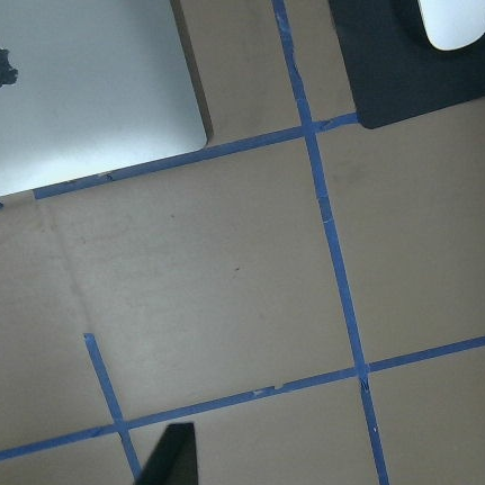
distance, fingertips to the mouse located at [441, 9]: 14.5 inches
